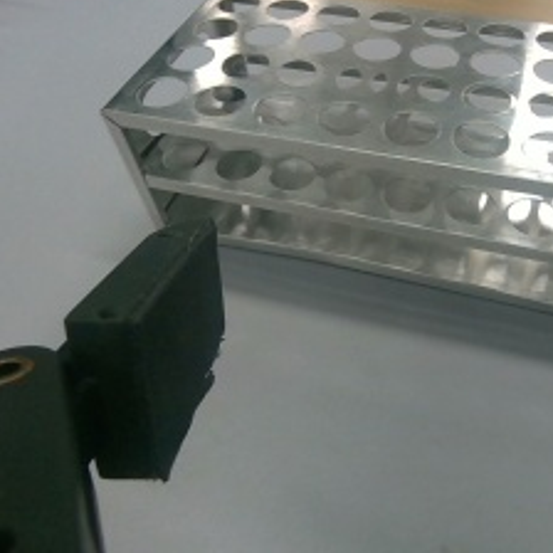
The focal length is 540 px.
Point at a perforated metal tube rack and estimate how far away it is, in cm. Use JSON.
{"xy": [401, 141], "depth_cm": 17.7}
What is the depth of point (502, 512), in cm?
17.1
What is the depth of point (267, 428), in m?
0.190
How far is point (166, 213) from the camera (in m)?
0.235
